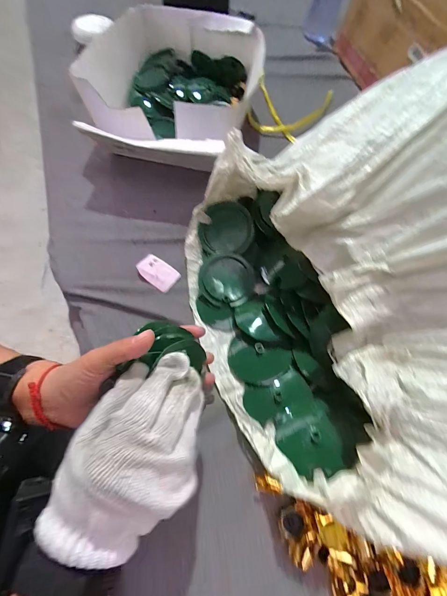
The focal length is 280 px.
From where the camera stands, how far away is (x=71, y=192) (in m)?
0.441

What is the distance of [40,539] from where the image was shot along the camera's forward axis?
186mm

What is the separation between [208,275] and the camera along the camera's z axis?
377 mm

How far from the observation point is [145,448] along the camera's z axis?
0.188 metres

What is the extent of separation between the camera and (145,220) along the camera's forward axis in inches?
16.76

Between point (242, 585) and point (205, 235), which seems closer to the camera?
point (242, 585)

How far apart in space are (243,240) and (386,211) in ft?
0.572

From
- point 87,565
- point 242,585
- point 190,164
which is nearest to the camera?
point 87,565

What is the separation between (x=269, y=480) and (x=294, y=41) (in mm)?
1064

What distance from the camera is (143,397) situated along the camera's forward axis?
0.201m

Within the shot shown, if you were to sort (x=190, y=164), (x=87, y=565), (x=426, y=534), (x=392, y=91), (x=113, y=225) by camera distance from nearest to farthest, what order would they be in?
(x=87, y=565)
(x=426, y=534)
(x=392, y=91)
(x=113, y=225)
(x=190, y=164)

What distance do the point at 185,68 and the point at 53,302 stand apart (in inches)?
34.92

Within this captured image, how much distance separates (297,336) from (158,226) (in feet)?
0.838

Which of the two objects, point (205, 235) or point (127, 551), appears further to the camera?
point (205, 235)

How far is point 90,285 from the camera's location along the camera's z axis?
37.0 cm

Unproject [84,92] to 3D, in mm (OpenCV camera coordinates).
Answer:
(-199, -295, 402)

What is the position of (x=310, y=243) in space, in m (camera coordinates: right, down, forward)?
(0.101, -0.063, 0.325)

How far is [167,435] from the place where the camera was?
19.8 centimetres

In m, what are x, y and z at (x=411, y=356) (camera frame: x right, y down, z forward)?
(0.176, 0.055, 0.263)

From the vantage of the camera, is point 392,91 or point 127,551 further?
point 392,91

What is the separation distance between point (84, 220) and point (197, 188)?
181 millimetres

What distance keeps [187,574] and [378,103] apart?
51.3 centimetres

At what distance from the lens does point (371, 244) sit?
0.931 feet
